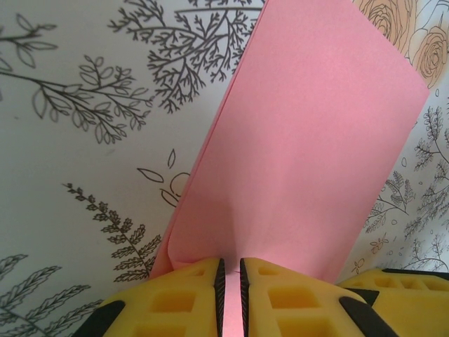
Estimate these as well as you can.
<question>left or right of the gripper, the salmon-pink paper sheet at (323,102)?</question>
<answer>right</answer>
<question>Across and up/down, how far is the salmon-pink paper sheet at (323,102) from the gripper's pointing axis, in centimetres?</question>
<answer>right 3.2, up 5.1</answer>
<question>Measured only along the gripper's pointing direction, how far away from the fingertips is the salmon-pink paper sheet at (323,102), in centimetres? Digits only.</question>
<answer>2.6</answer>
